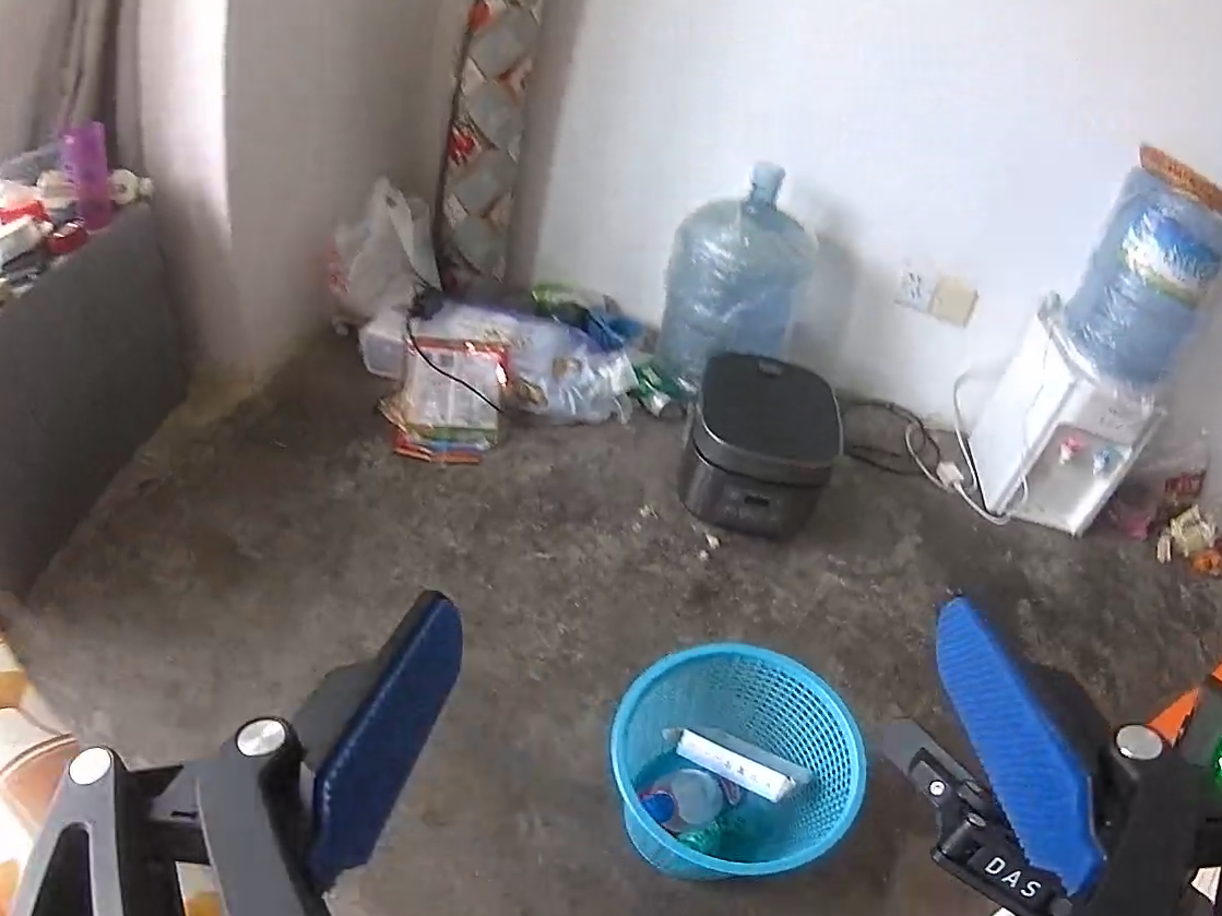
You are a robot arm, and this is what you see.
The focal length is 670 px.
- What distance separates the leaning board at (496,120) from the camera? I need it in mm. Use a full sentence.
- In this image, the depth of the leaning board at (496,120) is roughly 1165 mm.
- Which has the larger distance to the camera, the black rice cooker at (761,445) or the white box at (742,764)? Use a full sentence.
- Of the black rice cooker at (761,445) and the white box at (742,764), the camera is farther from the black rice cooker.
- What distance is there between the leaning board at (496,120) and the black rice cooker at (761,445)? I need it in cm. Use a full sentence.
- The leaning board at (496,120) and the black rice cooker at (761,445) sit about 80.7 cm from each other.
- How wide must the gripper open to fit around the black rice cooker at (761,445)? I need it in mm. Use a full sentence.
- The physical width of the black rice cooker at (761,445) comes out to 227 mm.
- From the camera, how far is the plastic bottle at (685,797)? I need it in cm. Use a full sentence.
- The plastic bottle at (685,797) appears at a camera distance of 60.1 cm.
